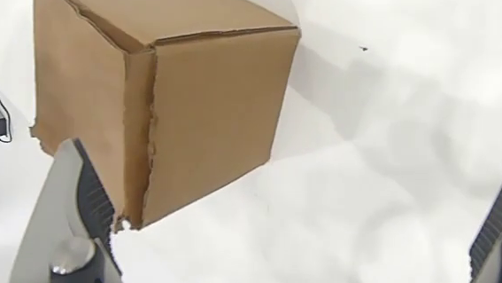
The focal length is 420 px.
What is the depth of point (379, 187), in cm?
19.1
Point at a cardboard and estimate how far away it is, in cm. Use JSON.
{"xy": [169, 74], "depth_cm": 13.9}
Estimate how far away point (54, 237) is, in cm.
8.6
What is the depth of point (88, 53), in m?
0.142
